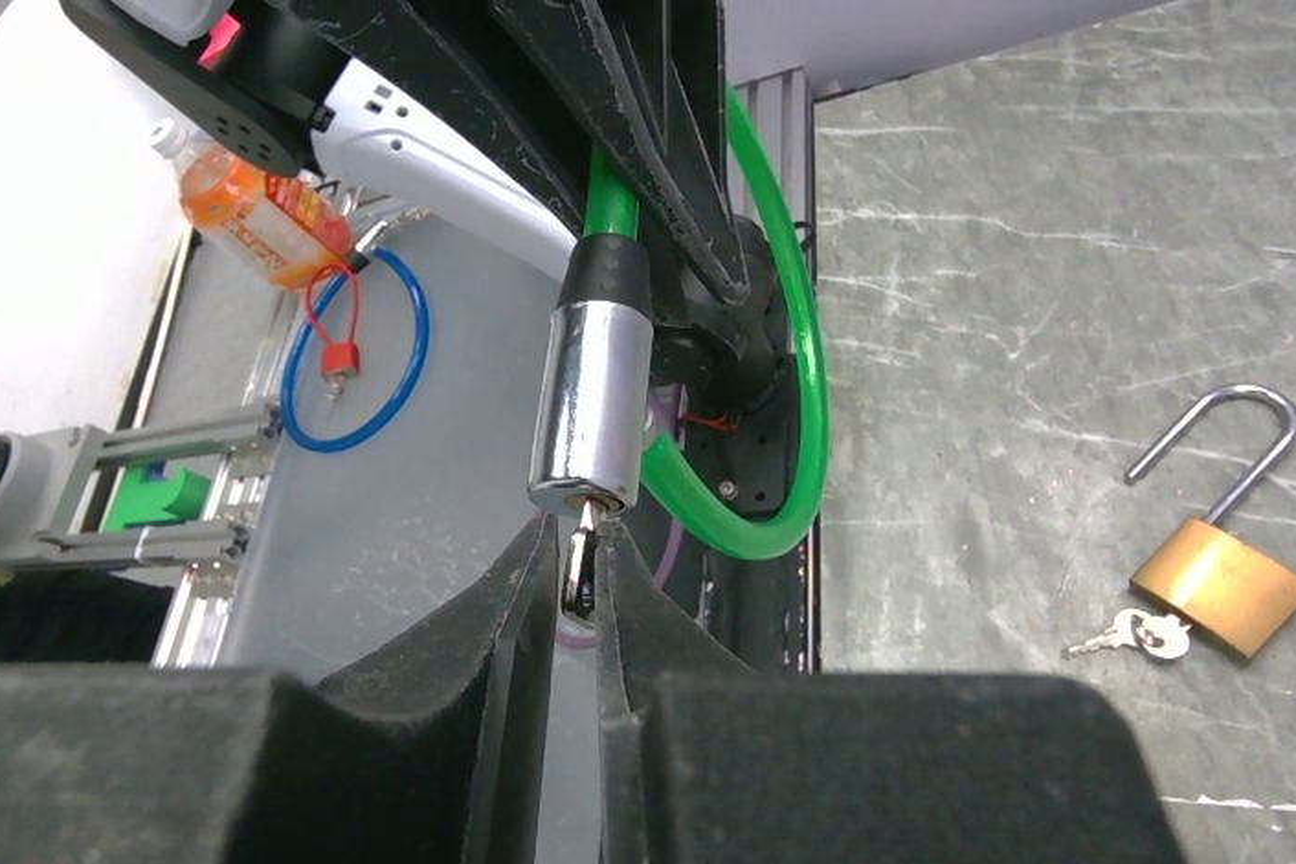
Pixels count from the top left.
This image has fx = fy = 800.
Q: how wide would u say the cylinder @ (588, 444) is
A rough figure will do.
A: Around 2 centimetres, I'd say.
Q: How much does the cylinder @ (588, 444) measure along its longest side? A rough figure will do.
A: 4 centimetres.
Q: For this photo, is the brass padlock or the cylinder @ (588, 444) closer to the camera?
A: It's the cylinder.
Q: What's the depth to the thin key @ (1118, 637)? A rough figure will do.
A: About 39 centimetres from the camera.
